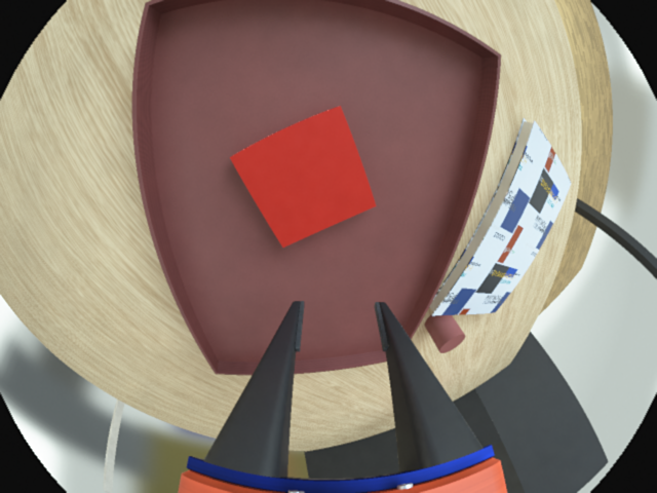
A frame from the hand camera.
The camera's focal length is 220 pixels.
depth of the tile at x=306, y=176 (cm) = 10.6
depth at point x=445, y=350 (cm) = 19.2
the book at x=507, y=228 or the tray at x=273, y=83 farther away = book
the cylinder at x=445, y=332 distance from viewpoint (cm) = 18.8
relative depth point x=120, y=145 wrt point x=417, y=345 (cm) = -16.5
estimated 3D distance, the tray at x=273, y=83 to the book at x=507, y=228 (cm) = 20.3
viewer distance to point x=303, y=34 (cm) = 7.1
